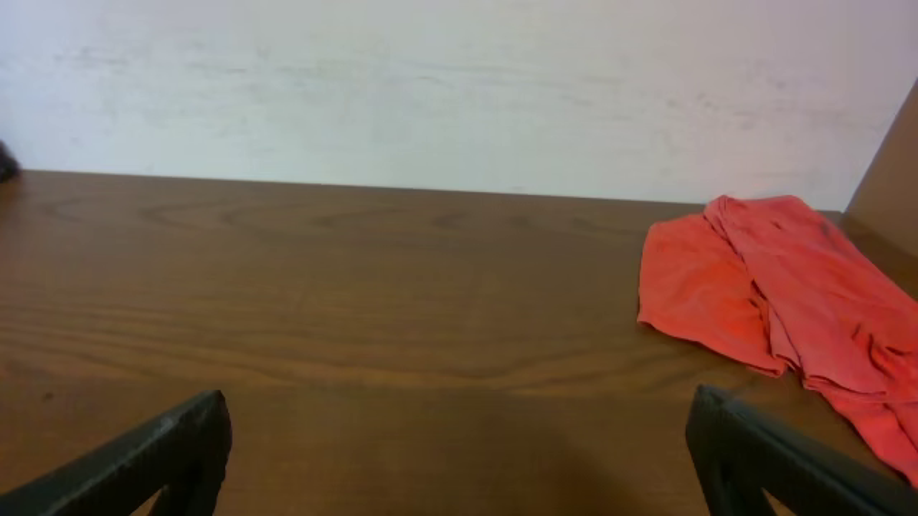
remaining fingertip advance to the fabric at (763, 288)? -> Around 307 millimetres to go.
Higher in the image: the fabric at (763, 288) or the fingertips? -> In the image, the fabric at (763, 288) appears higher than the fingertips.
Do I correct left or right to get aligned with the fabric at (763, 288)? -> Pretty sure it's right.
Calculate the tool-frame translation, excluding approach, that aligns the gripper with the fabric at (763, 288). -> You'd move 284 millimetres to the right and 134 millimetres down.
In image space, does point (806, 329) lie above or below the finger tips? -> Point (806, 329) appears above the finger tips in the picture.
